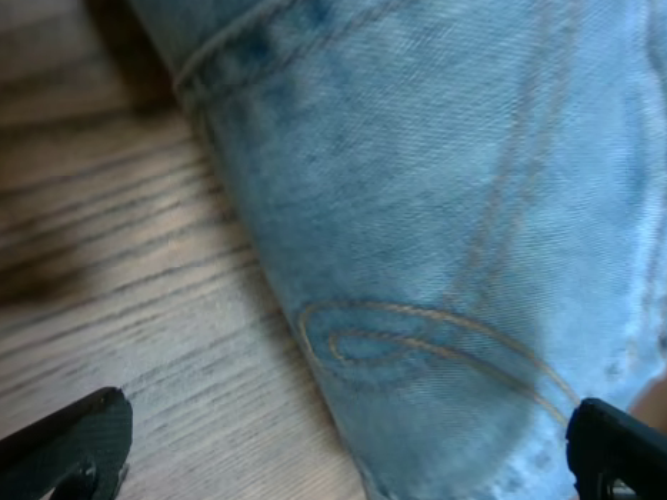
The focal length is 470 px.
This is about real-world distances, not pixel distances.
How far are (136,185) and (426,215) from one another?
0.223ft

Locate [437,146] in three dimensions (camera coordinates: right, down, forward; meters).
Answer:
(0.022, -0.021, 0.095)

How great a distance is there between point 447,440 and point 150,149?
0.346ft

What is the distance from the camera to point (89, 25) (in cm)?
9.7

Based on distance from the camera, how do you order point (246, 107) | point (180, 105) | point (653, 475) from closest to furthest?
1. point (653, 475)
2. point (246, 107)
3. point (180, 105)

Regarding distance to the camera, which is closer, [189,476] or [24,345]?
[24,345]

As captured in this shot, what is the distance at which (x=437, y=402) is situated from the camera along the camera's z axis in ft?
0.388

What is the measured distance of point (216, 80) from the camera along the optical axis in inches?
3.43

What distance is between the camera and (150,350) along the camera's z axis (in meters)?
0.127

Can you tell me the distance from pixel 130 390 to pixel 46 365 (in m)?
0.022

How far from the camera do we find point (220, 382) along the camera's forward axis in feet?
0.462

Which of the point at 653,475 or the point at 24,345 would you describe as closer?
the point at 653,475

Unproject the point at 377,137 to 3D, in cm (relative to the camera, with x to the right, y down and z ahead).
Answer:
(0.9, -2.2, 9.1)

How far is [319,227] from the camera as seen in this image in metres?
0.099

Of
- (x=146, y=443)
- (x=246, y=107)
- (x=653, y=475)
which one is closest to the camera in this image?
(x=653, y=475)

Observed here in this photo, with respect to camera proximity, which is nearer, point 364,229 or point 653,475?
point 653,475

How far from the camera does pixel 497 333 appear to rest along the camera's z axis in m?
0.114

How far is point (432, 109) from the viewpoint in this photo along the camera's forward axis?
92 millimetres

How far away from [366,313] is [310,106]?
0.048 metres

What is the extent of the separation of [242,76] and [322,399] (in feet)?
0.379

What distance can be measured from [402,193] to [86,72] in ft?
0.233

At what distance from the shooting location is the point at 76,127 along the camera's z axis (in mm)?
102

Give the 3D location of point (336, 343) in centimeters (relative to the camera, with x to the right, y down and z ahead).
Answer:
(0.1, 2.3, 11.3)
